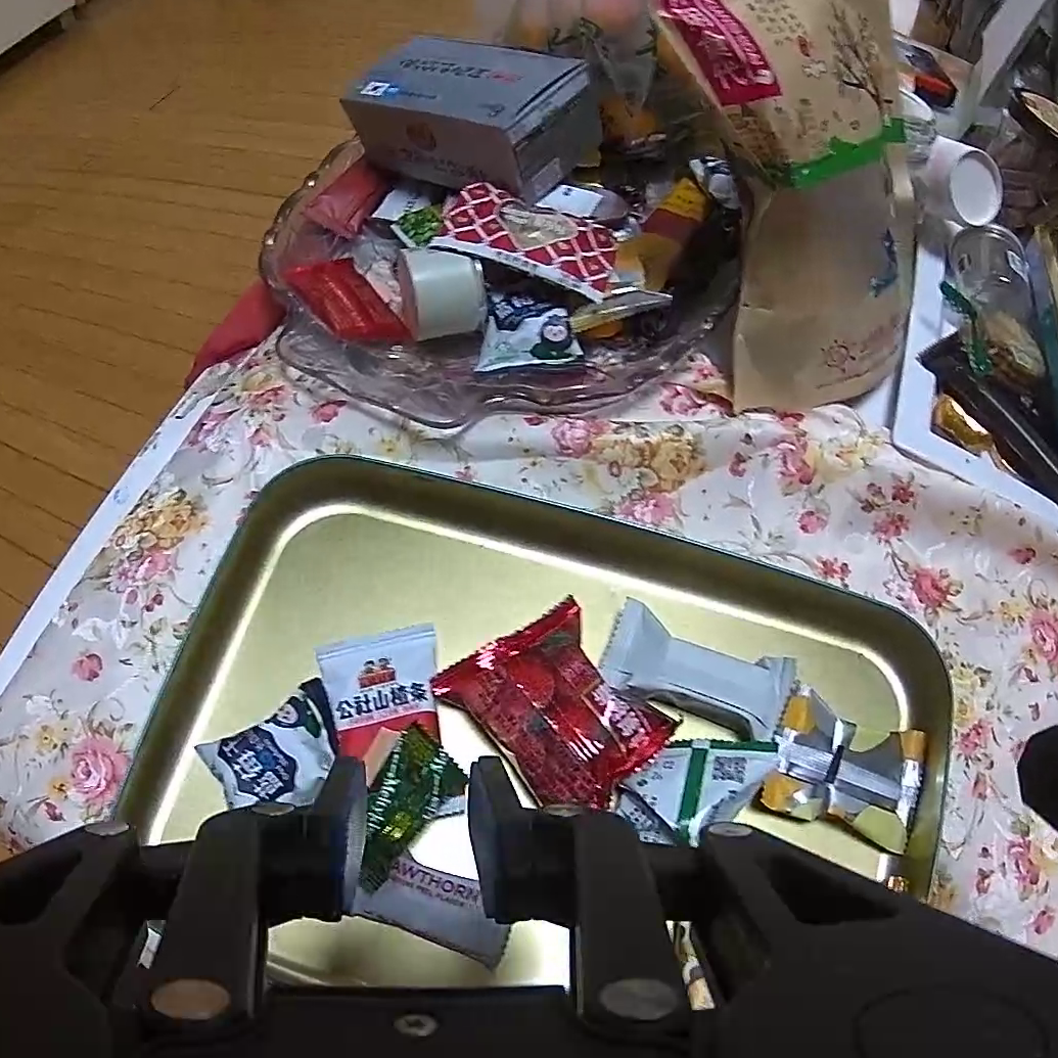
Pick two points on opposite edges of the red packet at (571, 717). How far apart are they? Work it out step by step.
Actual span ≈ 6.9 cm
Opposite edges: (496, 640), (627, 775)
Span in pixels = √((627 − 496)² + (775 − 640)²) = 188 px
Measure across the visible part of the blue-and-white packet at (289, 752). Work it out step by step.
Actual span ≈ 4.8 cm
Opposite edges: (223, 793), (334, 725)
Span in pixels = √((334 − 223)² + (793 − 725)²) = 130 px
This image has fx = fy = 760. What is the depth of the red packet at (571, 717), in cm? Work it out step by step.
Depth = focal length × actual span / span in pixels = 760 × 6.9 / 188 = 27.9 cm
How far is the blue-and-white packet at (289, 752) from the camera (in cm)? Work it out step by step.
Depth = focal length × actual span / span in pixels = 760 × 4.8 / 130 = 28.1 cm
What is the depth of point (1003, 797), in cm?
25.4
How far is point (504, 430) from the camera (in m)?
0.32
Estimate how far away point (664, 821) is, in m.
0.24
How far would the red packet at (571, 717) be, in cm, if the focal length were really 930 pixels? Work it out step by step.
Depth = focal length × actual span / span in pixels = 930 × 6.9 / 188 = 34.1 cm
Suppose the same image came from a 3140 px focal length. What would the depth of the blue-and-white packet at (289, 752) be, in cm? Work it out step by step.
Depth = focal length × actual span / span in pixels = 3140 × 4.8 / 130 = 115.9 cm
